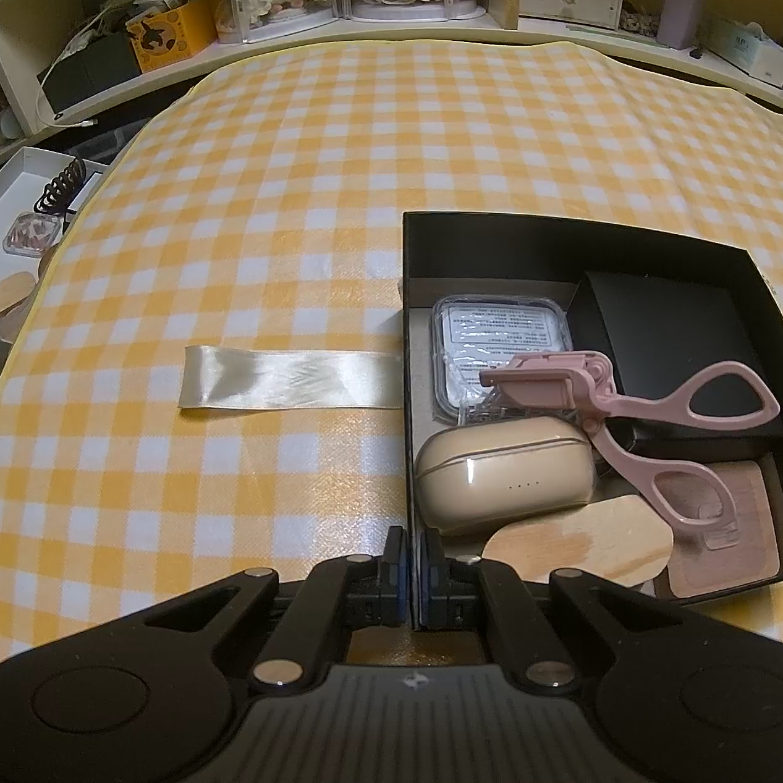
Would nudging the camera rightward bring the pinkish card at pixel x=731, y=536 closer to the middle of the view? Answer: yes
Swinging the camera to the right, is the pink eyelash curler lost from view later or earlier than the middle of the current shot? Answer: later
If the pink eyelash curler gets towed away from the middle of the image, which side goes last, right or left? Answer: left
